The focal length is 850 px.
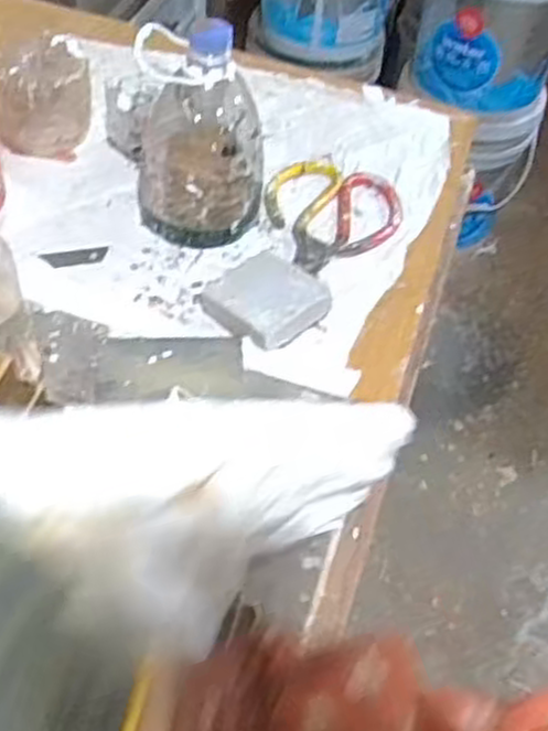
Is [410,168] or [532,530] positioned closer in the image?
[410,168]

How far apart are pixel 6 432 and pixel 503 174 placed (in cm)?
170.3

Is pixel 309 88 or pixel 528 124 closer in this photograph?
pixel 309 88

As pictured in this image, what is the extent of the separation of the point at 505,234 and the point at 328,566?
1.629m

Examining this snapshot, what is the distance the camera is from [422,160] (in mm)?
806

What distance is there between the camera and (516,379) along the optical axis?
5.715ft

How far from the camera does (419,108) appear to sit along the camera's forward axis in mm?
867

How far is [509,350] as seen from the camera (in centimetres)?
178.2

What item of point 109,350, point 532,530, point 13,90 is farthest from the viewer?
point 532,530

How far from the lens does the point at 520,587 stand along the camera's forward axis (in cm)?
145.8

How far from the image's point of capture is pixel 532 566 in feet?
4.861

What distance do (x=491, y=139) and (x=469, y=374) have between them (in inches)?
19.30

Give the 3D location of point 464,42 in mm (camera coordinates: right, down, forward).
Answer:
(358, -606, 1584)

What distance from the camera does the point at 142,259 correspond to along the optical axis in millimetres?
680

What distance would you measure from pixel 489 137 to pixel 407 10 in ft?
1.573

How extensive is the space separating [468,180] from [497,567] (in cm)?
87.5

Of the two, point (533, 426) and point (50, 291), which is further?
point (533, 426)

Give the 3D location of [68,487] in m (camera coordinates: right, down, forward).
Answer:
(-0.067, 0.040, 0.278)

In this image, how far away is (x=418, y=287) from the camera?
2.281ft

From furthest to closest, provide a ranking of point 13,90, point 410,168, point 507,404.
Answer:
point 507,404
point 410,168
point 13,90

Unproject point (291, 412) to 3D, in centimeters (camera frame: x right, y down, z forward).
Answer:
(0.7, 1.9, 34.1)

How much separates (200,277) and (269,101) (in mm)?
267

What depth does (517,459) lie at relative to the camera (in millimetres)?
1621
